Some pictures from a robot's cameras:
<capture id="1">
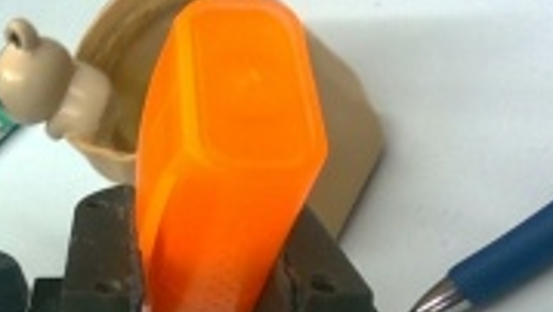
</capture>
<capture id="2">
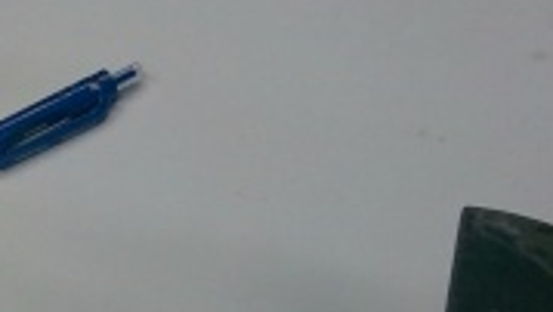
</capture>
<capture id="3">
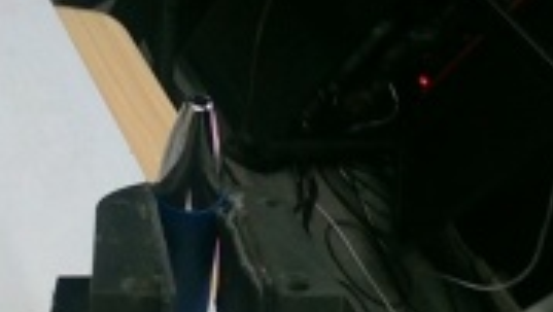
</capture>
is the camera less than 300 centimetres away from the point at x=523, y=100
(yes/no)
yes
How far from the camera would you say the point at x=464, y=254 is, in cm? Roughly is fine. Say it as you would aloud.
one hundred ninety-nine centimetres
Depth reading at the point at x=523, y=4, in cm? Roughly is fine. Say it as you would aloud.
one hundred eighty centimetres
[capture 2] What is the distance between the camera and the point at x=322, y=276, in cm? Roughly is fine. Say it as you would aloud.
nineteen centimetres
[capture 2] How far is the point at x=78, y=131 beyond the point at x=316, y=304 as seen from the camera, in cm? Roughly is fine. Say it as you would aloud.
four centimetres
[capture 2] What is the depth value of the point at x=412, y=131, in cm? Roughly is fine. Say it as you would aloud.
twenty-two centimetres
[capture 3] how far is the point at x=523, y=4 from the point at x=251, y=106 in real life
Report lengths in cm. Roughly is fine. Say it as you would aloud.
seventy centimetres
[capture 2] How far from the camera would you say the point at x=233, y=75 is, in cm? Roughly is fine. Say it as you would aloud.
twenty-three centimetres
